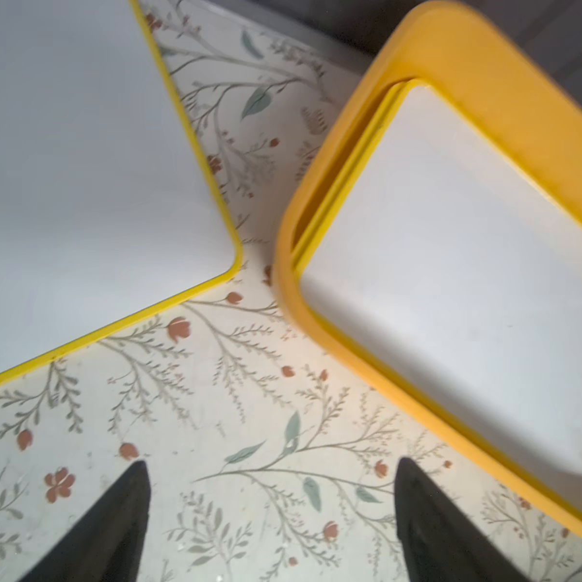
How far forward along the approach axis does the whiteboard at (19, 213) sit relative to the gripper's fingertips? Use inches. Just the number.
5.4
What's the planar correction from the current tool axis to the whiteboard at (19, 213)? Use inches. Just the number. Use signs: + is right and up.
(-6.1, 1.5)
